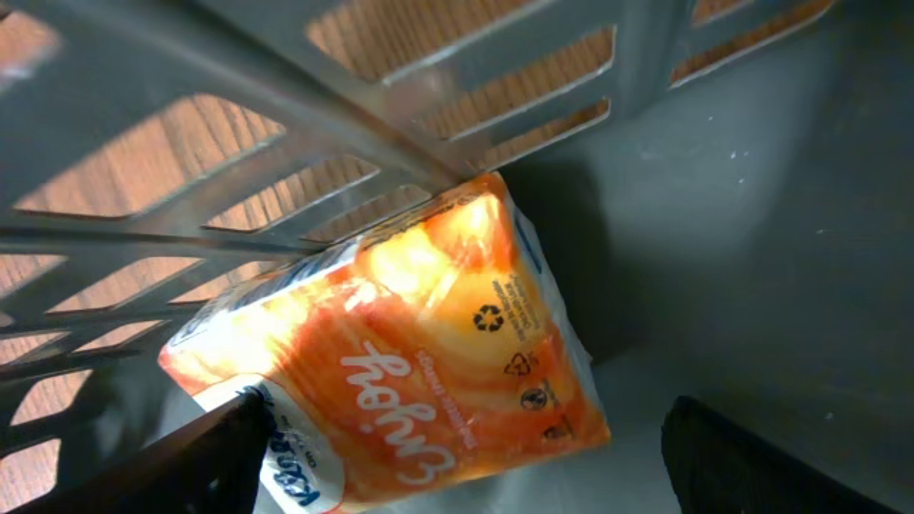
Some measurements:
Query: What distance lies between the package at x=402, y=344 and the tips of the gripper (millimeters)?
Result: 31 mm.
